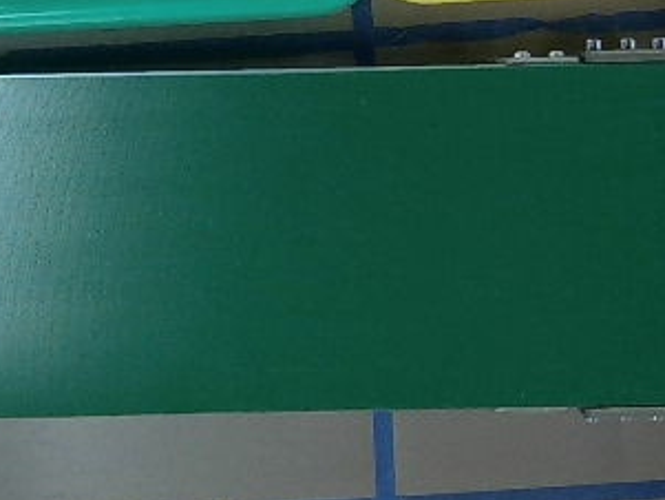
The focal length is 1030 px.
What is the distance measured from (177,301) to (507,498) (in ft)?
0.698

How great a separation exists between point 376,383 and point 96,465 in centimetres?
17.2

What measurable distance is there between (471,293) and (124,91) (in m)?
0.172

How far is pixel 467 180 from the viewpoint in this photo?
1.444ft

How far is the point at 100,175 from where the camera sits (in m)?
0.437

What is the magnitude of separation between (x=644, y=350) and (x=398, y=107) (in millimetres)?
151

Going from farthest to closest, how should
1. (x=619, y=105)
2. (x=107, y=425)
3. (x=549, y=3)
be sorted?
1. (x=107, y=425)
2. (x=549, y=3)
3. (x=619, y=105)

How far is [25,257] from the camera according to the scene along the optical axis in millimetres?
443

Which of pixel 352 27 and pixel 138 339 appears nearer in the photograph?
pixel 138 339

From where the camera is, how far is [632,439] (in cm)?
54.0

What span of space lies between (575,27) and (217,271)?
21.3 cm

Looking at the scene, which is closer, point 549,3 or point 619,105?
point 619,105

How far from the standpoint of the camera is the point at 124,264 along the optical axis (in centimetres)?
44.5

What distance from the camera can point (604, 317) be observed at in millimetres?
451

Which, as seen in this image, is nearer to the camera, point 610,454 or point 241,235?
point 241,235

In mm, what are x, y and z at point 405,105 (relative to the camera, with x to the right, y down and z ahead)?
(31, -62, 434)

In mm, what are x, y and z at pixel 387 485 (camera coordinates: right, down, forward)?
(28, 121, 543)

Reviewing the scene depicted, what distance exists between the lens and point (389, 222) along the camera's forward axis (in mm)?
443

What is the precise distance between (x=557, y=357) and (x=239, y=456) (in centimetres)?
17.9

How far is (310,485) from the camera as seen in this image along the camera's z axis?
21.36 inches

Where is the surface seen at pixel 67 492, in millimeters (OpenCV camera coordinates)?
(-137, 124, 542)

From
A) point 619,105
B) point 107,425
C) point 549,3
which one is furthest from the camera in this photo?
point 107,425

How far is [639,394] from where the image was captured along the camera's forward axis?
1.500ft
